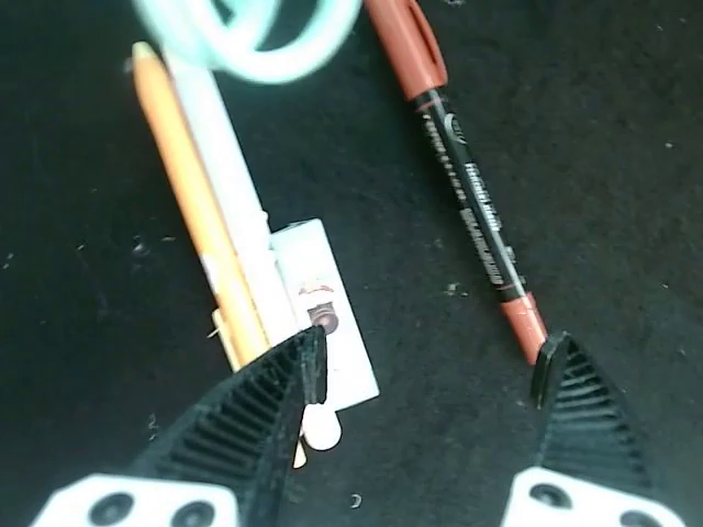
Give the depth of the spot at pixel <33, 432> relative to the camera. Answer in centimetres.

17.3 centimetres

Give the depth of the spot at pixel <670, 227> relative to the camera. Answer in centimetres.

19.0 centimetres

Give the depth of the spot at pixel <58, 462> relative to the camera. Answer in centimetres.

17.3 centimetres

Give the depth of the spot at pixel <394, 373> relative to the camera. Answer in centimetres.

18.3 centimetres

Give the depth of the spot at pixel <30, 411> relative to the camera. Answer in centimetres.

17.2 centimetres

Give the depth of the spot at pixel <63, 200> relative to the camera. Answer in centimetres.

16.8 centimetres

